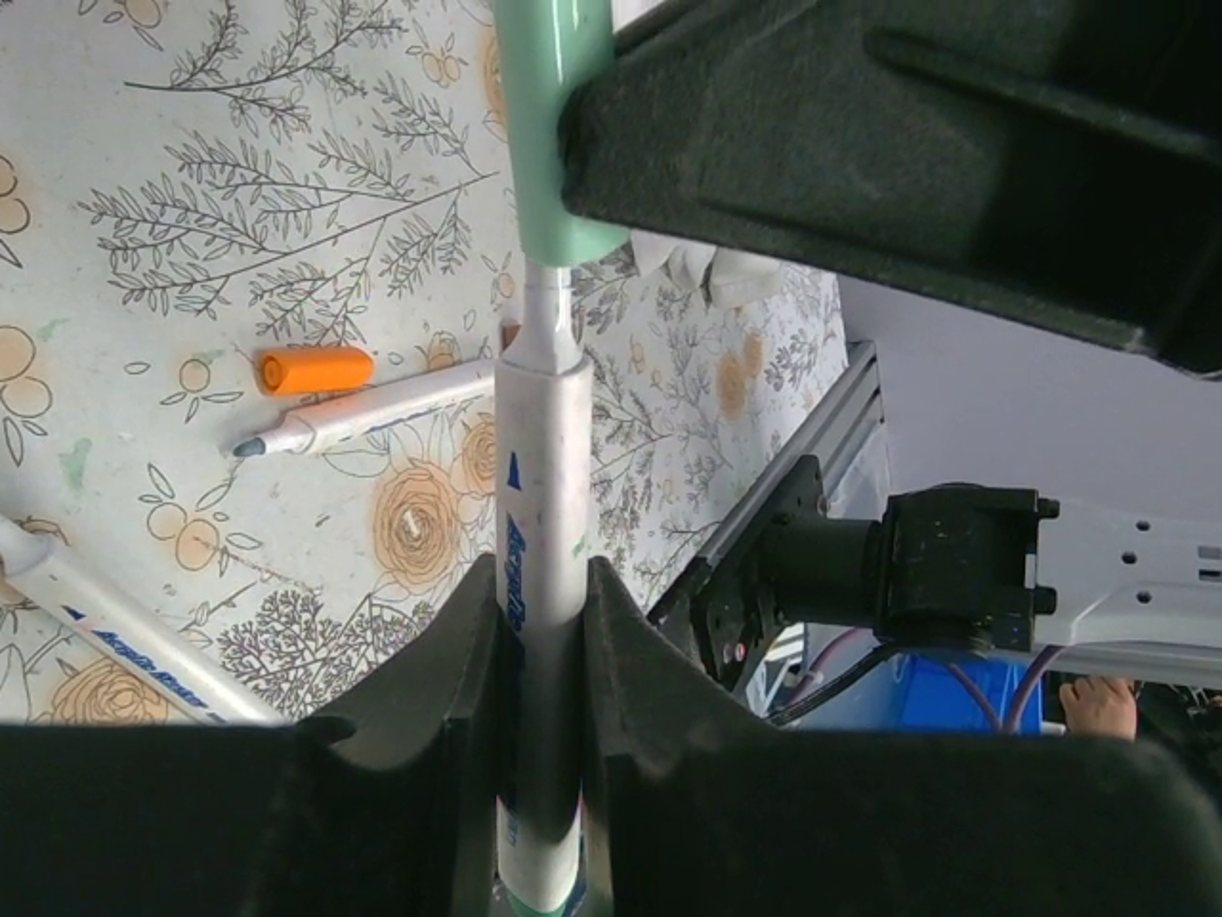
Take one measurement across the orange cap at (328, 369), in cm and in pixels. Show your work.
Real size ≈ 3.3 cm
Edges: (258, 374), (375, 367)
Size in pixels = sqrt((375 - 258)^2 + (374 - 367)^2) = 117 px
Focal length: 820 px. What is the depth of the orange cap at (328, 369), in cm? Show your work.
Distance = focal length * real size / size in pixels = 820 * 3.3 / 117 = 23.1 cm
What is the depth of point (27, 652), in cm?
17.2
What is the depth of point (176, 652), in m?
0.188
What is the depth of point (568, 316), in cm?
9.7
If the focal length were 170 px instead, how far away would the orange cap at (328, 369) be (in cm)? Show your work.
Distance = focal length * real size / size in pixels = 170 * 3.3 / 117 = 4.8 cm
